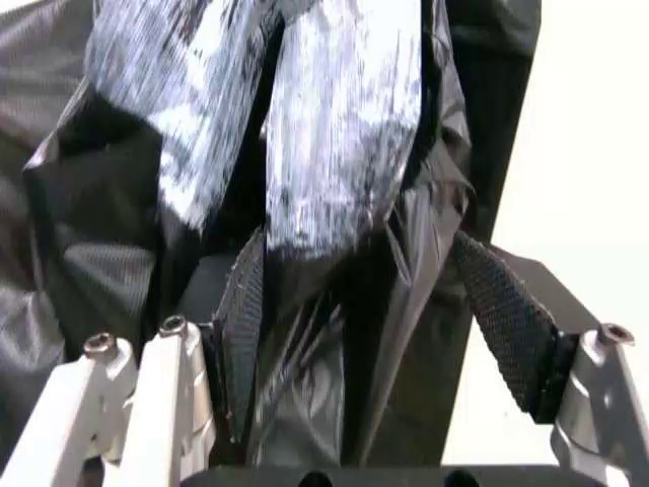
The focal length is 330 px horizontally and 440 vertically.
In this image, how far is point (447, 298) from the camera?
0.240m

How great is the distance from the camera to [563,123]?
0.823ft

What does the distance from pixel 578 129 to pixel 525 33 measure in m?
0.079

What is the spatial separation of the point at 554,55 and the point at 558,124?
39mm

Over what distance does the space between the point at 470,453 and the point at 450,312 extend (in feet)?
0.357

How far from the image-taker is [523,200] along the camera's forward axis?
10.22 inches

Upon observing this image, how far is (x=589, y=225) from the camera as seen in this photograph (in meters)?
0.253

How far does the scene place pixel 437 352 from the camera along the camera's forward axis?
24.6cm

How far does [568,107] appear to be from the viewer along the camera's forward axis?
249 millimetres

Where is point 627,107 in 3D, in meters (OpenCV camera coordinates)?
(0.228, -0.077, 0.243)

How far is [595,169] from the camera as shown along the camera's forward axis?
0.819 ft

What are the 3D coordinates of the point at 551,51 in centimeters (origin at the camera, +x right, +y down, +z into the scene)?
(17.5, -11.0, 24.8)

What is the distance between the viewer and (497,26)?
0.219 metres

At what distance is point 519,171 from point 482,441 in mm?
171

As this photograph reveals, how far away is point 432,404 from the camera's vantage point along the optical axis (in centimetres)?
25.1

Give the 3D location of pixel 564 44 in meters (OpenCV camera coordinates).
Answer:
(0.184, -0.114, 0.247)

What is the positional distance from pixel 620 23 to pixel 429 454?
0.911ft

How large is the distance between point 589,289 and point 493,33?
0.168 meters
